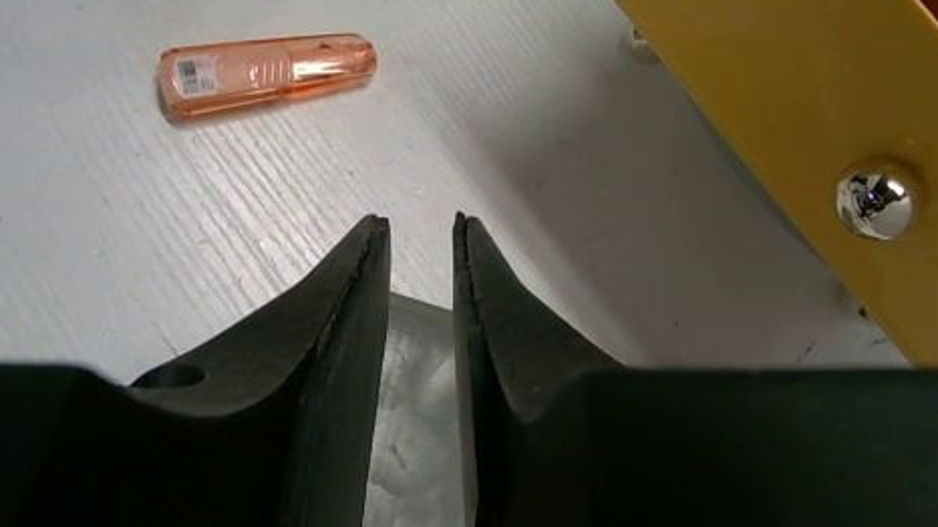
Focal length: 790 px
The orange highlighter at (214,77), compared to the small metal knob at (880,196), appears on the left side in the image.
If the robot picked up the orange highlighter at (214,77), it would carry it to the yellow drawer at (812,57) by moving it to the right in the frame.
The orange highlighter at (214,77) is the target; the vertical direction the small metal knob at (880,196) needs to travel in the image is up.
